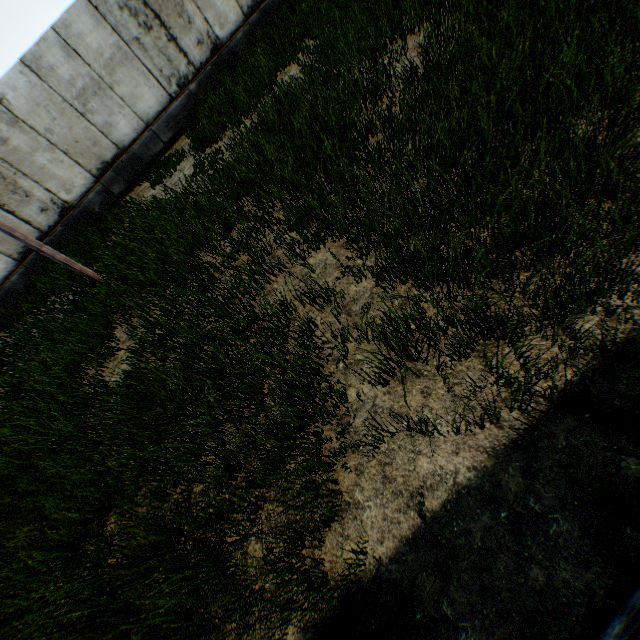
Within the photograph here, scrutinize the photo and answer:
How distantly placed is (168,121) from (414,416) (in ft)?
41.1

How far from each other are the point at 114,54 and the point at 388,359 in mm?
12282

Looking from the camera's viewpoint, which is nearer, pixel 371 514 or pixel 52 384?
pixel 371 514

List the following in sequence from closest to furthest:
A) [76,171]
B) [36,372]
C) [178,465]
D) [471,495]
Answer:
[471,495] < [178,465] < [36,372] < [76,171]

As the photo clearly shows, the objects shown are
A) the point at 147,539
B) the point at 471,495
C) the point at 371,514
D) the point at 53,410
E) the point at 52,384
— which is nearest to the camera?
the point at 471,495

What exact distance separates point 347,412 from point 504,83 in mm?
4545

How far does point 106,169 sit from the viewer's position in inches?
416

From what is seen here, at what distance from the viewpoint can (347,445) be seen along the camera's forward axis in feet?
10.5

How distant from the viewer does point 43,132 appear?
9.34 meters

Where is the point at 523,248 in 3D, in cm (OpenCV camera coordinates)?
(210, -74, 329)

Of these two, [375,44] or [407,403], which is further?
[375,44]

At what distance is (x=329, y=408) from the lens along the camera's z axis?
141 inches

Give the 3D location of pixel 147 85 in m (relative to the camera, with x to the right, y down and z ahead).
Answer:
(-5.48, -7.45, 10.16)

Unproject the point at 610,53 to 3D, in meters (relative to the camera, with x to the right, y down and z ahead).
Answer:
(3.22, -2.96, 3.55)

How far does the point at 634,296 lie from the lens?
2568mm

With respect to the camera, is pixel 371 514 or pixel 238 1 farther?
pixel 238 1

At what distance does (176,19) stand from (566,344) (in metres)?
13.5

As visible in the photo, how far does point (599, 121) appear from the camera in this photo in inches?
120

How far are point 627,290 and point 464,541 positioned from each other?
236cm

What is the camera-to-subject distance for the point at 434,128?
13.6ft

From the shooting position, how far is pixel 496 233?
3146mm

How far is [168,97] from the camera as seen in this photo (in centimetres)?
1061

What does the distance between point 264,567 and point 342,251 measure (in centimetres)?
381
